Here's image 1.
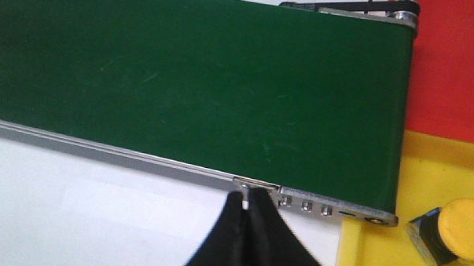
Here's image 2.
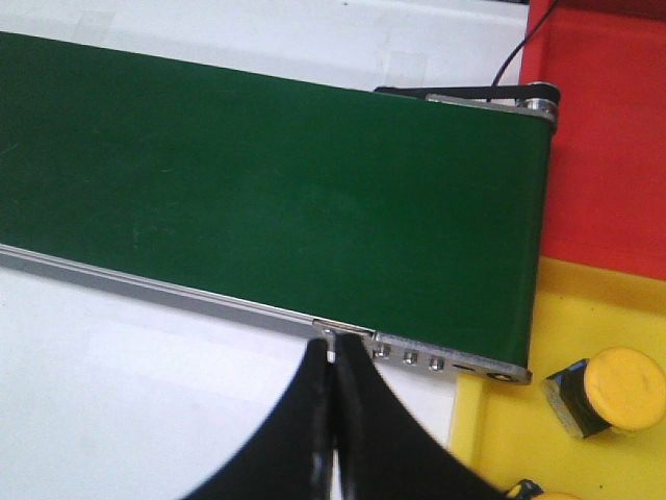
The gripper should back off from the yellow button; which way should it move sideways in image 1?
left

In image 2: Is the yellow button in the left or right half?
right

